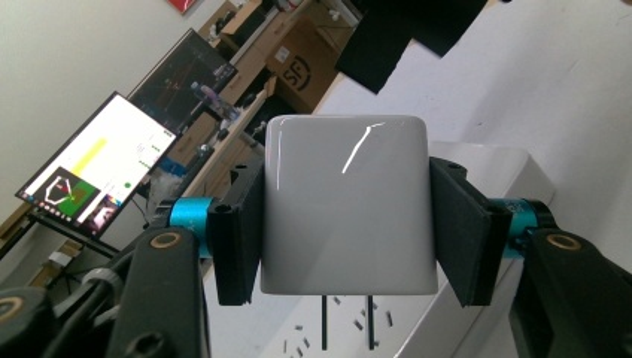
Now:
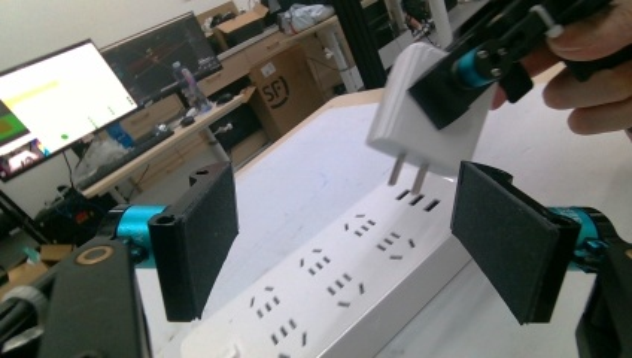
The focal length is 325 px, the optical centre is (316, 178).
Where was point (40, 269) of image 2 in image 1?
hidden
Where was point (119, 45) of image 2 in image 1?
[141, 86]
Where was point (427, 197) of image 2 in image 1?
hidden
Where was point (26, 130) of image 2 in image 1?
[97, 190]
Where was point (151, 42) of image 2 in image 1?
[166, 72]
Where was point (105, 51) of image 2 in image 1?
[131, 97]
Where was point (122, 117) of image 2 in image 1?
[167, 150]
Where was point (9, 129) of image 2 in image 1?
[84, 193]
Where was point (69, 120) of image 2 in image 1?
[125, 169]
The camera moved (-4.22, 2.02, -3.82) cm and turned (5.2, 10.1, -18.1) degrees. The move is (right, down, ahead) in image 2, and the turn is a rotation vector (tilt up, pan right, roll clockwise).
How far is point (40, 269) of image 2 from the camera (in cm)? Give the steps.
In image 1: hidden, so can't triangulate
Depth: about 187.1 cm
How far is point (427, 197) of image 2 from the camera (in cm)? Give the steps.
In image 1: hidden, so can't triangulate
Depth: about 22.9 cm
